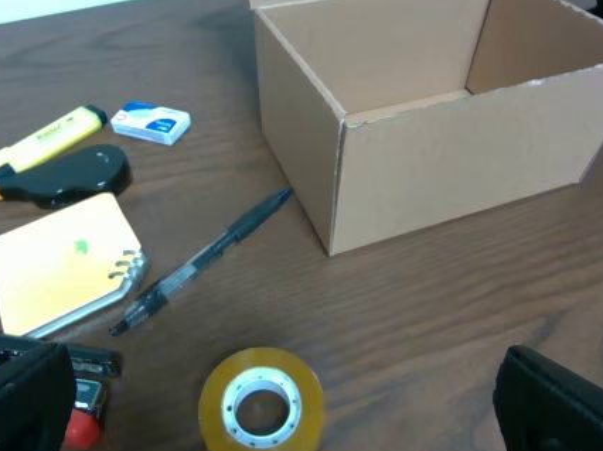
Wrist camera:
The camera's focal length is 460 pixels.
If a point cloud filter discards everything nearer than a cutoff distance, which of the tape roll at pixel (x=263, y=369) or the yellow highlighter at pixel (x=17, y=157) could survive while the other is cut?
the yellow highlighter
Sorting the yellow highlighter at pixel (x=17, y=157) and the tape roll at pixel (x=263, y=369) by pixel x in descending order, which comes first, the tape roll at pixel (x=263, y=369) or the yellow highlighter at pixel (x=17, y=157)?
the tape roll
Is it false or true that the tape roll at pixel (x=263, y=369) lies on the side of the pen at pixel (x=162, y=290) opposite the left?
true
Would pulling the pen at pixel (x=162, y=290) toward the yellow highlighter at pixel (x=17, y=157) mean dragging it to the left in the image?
yes
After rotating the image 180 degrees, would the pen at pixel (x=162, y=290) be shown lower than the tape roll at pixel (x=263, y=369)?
yes
